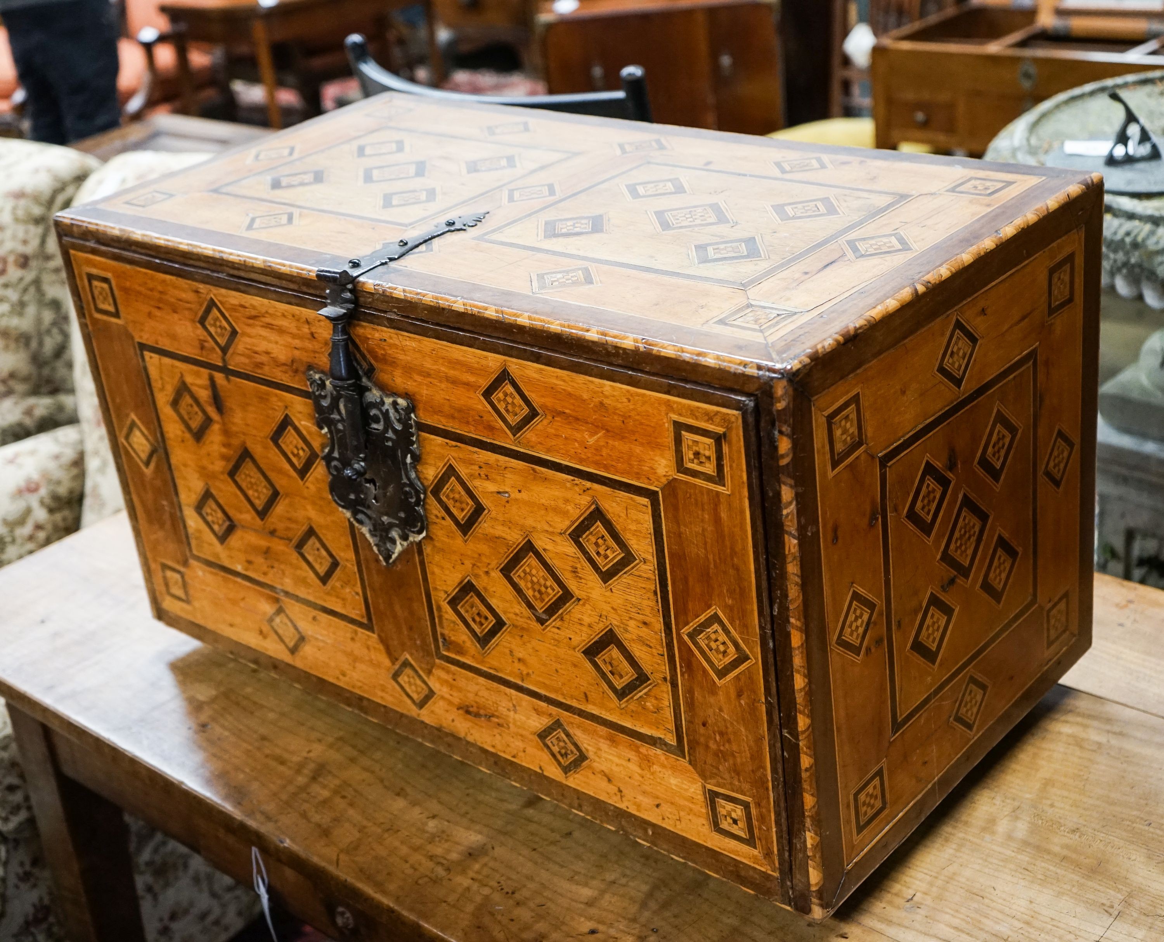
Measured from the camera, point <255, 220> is 1.59 m away.
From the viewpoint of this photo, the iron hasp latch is 1.50 m away.
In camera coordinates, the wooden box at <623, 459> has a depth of 1.36 m.
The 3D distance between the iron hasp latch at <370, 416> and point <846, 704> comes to 0.41 m.
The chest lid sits 1.50 m from the camera.
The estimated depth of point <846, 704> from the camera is 1.37 m.
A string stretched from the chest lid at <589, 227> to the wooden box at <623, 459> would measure 0.22 m.
